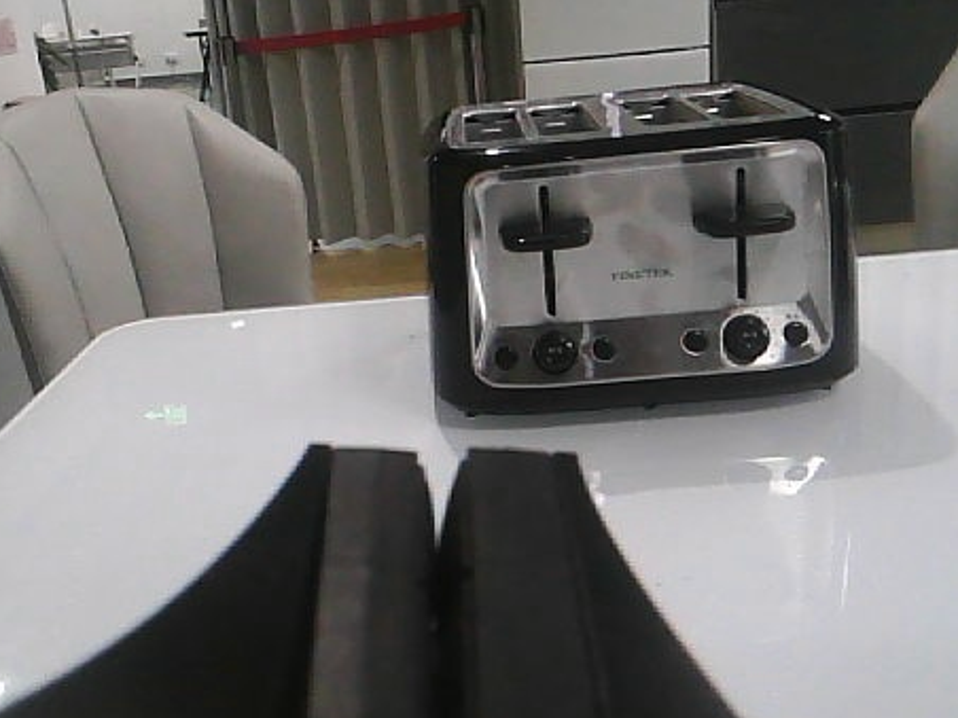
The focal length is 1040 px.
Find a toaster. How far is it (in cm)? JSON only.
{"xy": [641, 248], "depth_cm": 61.8}
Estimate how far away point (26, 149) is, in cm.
149.1
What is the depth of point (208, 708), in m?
0.070
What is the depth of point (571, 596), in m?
0.089
